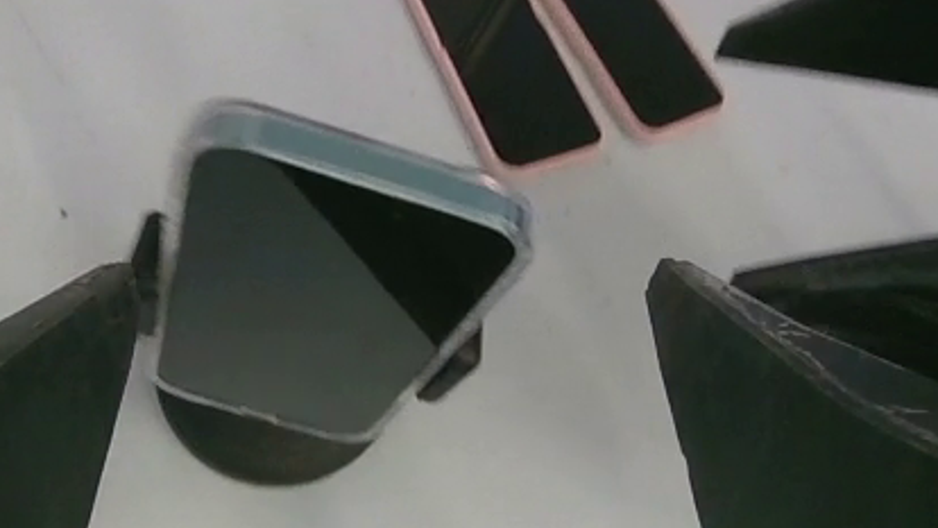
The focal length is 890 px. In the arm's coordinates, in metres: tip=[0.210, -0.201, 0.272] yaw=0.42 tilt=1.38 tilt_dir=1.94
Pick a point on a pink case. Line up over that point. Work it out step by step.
Pink case: at (463, 103)
Where the gripper would land: (238, 490)
Gap right in the image ≈ 0.108 m
Gap up in the image ≈ 0.209 m
Image right, in the arm's axes = (cos(yaw), sin(yaw)) = (cos(0.42), sin(0.42)) = (0.913, 0.408)
Image up, in the arm's axes = (-sin(yaw), cos(yaw)) = (-0.408, 0.913)
Move = gap right * image right + gap up * image up = 0.108 * (0.913, 0.408) + 0.209 * (-0.408, 0.913) = (0.013, 0.235) m
New position = tip + move = (0.210, -0.201) + (0.013, 0.235) = (0.223, 0.034) m
Length of the move = sqrt(0.013^2 + 0.235^2) = 0.235 m
Lined up before the move (within 0.02 m)? 0.235 >= 0.02, so no
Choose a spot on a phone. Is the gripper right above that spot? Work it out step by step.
Phone: at (517, 98)
Where the gripper would land: (238, 490)
Gap right in the image ≈ 0.140 m
Gap up in the image ≈ 0.216 m
Image right, in the arm's axes = (cos(yaw), sin(yaw)) = (cos(0.42), sin(0.42)) = (0.913, 0.408)
Image up, in the arm's axes = (-sin(yaw), cos(yaw)) = (-0.408, 0.913)
Move = gap right * image right + gap up * image up = 0.140 * (0.913, 0.408) + 0.216 * (-0.408, 0.913) = (0.040, 0.254) m
New position = tip + move = (0.210, -0.201) + (0.040, 0.254) = (0.250, 0.053) m
Length of the move = sqrt(0.040^2 + 0.254^2) = 0.257 m
Lined up (within 0.02 m)? 0.257 >= 0.02, so no
